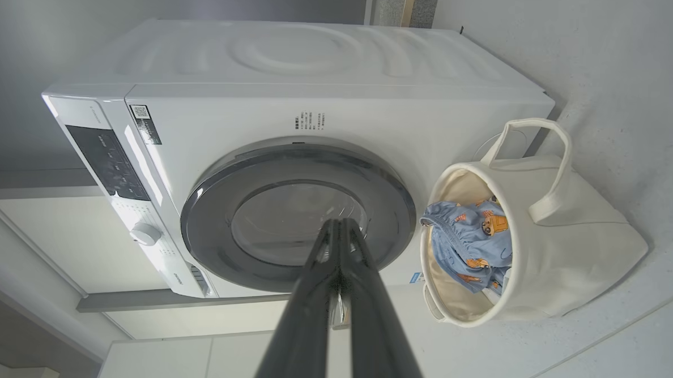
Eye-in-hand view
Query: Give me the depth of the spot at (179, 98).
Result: Depth: 402 mm.
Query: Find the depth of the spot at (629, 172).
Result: Close to 394 mm.
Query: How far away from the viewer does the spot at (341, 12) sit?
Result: Depth: 1174 mm.
